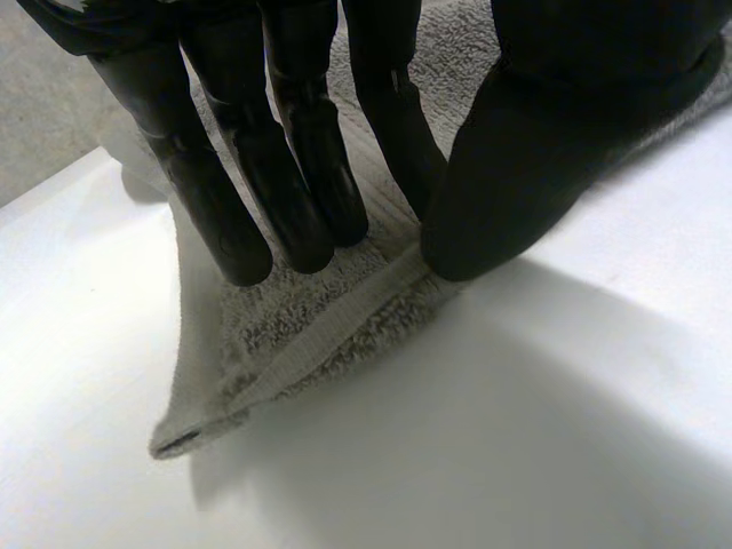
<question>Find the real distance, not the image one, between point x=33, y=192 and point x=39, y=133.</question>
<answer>78 mm</answer>
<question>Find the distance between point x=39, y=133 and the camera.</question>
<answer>540 mm</answer>
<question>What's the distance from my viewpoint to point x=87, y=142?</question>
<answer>567 mm</answer>
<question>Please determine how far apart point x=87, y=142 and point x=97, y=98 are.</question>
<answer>56 mm</answer>
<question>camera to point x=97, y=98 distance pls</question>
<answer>556 mm</answer>
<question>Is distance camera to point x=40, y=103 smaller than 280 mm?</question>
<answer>No</answer>
